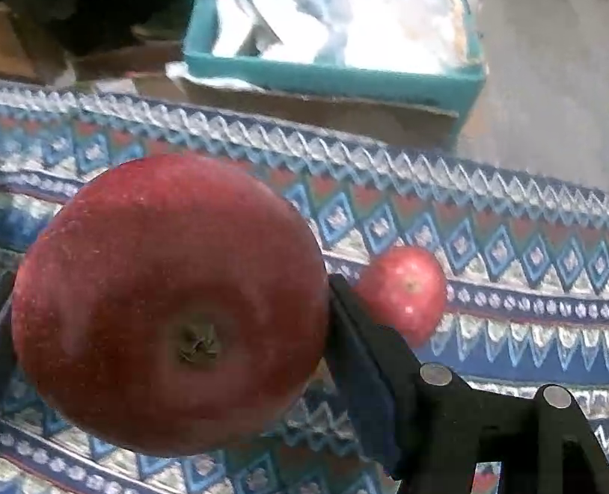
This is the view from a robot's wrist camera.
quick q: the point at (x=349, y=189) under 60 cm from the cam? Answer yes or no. yes
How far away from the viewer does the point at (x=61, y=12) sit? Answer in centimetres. ~52.7 cm
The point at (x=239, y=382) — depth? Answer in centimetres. ~9.1 cm
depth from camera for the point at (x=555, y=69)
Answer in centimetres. ~102.8 cm
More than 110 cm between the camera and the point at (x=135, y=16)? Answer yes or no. no
